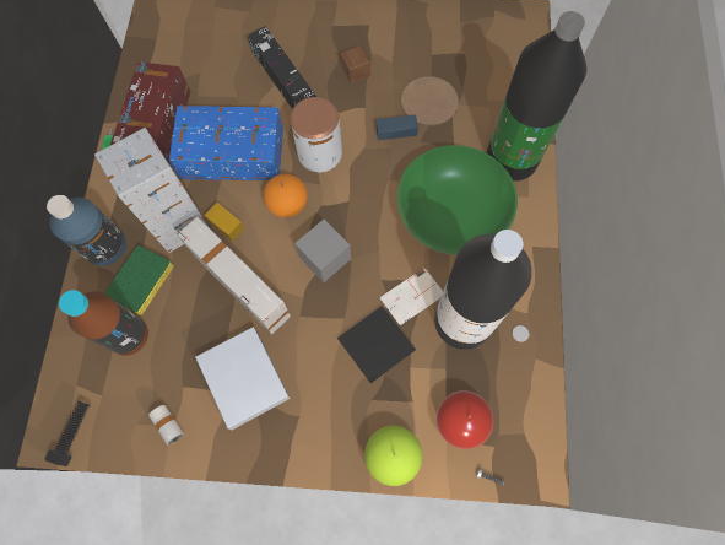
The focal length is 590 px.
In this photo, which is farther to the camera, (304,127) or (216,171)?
(216,171)

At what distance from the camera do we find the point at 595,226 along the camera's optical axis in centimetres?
111.3

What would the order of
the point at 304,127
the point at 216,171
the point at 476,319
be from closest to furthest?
the point at 476,319 → the point at 304,127 → the point at 216,171

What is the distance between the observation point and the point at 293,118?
88.7cm

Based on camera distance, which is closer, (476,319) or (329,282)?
(476,319)

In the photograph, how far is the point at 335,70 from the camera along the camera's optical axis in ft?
3.437

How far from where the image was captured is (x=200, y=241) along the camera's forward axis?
0.852 metres

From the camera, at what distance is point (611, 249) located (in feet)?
3.367

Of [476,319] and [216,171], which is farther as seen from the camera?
[216,171]

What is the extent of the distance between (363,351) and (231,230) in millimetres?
278

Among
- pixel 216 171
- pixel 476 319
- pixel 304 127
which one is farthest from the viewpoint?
pixel 216 171

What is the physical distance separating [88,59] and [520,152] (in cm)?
89.2

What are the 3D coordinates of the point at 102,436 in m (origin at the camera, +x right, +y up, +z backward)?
(-0.371, -0.234, -0.845)

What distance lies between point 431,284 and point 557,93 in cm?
32.7

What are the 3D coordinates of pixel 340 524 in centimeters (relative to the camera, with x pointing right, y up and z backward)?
(-6.0, -68.6, -160.6)

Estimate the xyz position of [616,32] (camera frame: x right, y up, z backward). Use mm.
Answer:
(461, 436, -1069)

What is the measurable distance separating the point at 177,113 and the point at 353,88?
30.2 centimetres

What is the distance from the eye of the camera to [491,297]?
65.1 cm

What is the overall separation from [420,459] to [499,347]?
8.33 inches

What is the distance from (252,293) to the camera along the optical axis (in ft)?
2.704

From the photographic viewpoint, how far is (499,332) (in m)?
0.887

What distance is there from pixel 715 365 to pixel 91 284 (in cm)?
87.1

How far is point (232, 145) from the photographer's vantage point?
3.048 feet
